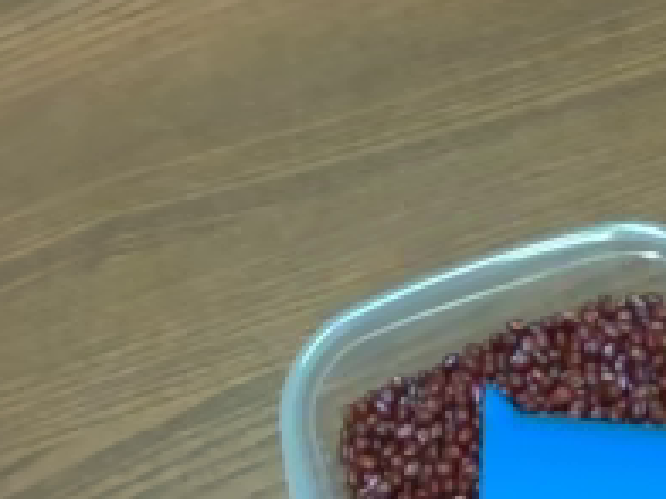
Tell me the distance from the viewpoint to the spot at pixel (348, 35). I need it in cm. 54.6 cm
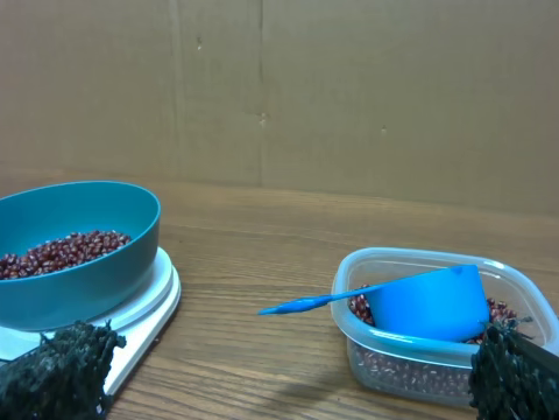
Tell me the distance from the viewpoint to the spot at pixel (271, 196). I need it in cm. 61.7 cm
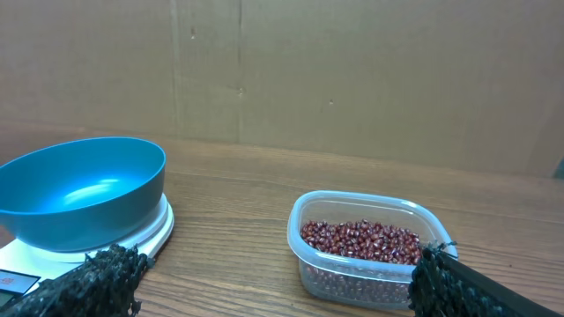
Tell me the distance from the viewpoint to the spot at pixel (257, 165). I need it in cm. 56.0 cm
